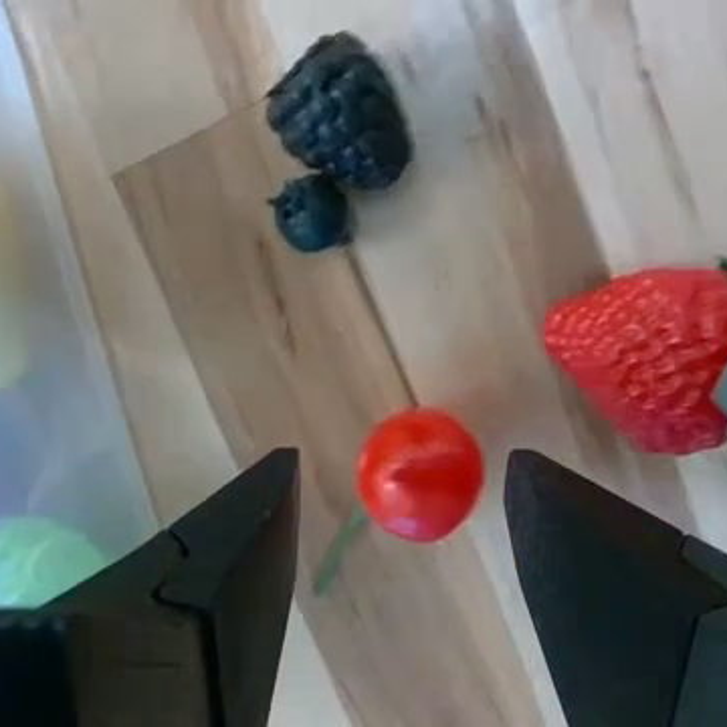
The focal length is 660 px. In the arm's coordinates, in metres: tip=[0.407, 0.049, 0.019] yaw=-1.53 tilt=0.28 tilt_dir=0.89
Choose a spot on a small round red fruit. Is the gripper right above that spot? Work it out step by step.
Small round red fruit: pixel (421, 457)
Spot straight below the gripper: (421, 473)
Error right in the image ≈ 0.000 m
Error up in the image ≈ 0.003 m
Image right, in the arm's axes = (cos(yaw), sin(yaw)) = (cos(-1.53), sin(-1.53)) = (0.041, -0.999)
Image up, in the arm's axes = (-sin(yaw), cos(yaw)) = (0.999, 0.041)
Move = error right * image right + error up * image up = 0.000 * (0.041, -0.999) + 0.003 * (0.999, 0.041) = (0.003, 0.000) m
New position = tip + move = (0.407, 0.049) + (0.003, 0.000) = (0.410, 0.049) m
Length of the move = sqrt(0.003^2 + 0.000^2) = 0.003 m
Lined up (within 0.02 m)? 0.003 < 0.02, so yes
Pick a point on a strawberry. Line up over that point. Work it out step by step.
Strawberry: pixel (667, 342)
Spot straight below the gripper: (421, 473)
Error right in the image ≈ 0.038 m
Error up in the image ≈ 0.025 m
Image right, in the arm's axes = (cos(yaw), sin(yaw)) = (cos(-1.53), sin(-1.53)) = (0.041, -0.999)
Image up, in the arm's axes = (-sin(yaw), cos(yaw)) = (0.999, 0.041)
Move = error right * image right + error up * image up = 0.038 * (0.041, -0.999) + 0.025 * (0.999, 0.041) = (0.027, -0.037) m
New position = tip + move = (0.407, 0.049) + (0.027, -0.037) = (0.434, 0.012) m
Length of the move = sqrt(0.027^2 + (-0.037)^2) = 0.046 m
Lined up to begin with (within 0.02 m)? 0.046 >= 0.02, so no
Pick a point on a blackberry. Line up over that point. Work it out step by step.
Blackberry: pixel (336, 118)
Spot straight below the gripper: (421, 473)
Error right in the image ≈ -0.015 m
Error up in the image ≈ 0.061 m
Image right, in the arm's axes = (cos(yaw), sin(yaw)) = (cos(-1.53), sin(-1.53)) = (0.041, -0.999)
Image up, in the arm's axes = (-sin(yaw), cos(yaw)) = (0.999, 0.041)
Move = error right * image right + error up * image up = -0.015 * (0.041, -0.999) + 0.061 * (0.999, 0.041) = (0.060, 0.017) m
New position = tip + move = (0.407, 0.049) + (0.060, 0.017) = (0.467, 0.066) m
Length of the move = sqrt(0.060^2 + 0.017^2) = 0.062 m
Lined up to begin with (within 0.02 m)? 0.062 >= 0.02, so no
